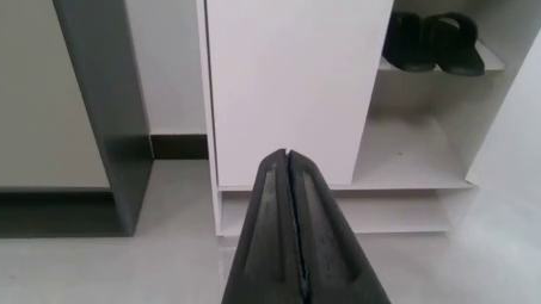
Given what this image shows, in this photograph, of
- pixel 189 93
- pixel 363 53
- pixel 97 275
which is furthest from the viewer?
pixel 189 93

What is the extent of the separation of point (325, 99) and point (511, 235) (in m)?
0.543

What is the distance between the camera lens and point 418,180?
0.758m

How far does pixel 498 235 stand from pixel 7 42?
0.939 metres

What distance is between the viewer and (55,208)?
78.9cm

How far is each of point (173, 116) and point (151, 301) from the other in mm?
433

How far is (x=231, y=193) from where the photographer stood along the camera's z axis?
0.848 meters

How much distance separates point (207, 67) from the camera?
0.553 meters

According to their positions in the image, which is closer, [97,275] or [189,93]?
[97,275]

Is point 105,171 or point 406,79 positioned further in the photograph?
point 406,79

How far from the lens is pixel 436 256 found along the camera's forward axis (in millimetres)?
793

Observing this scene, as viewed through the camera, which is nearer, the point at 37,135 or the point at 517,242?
the point at 37,135

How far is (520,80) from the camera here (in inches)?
24.51

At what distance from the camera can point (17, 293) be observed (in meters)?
0.685

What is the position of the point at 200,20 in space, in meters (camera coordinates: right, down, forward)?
(-0.091, -0.166, 0.510)

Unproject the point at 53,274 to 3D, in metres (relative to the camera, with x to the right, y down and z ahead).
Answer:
(-0.415, 0.234, 0.716)

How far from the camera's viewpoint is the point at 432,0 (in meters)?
0.803

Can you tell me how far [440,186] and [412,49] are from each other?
261 mm

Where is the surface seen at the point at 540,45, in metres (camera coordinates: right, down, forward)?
(0.381, -0.149, 0.585)

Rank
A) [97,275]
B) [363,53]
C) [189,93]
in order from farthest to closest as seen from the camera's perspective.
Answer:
[189,93], [97,275], [363,53]

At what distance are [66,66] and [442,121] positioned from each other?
0.735 metres

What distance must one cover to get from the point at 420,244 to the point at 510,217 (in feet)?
0.750

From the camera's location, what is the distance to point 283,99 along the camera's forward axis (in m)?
0.601
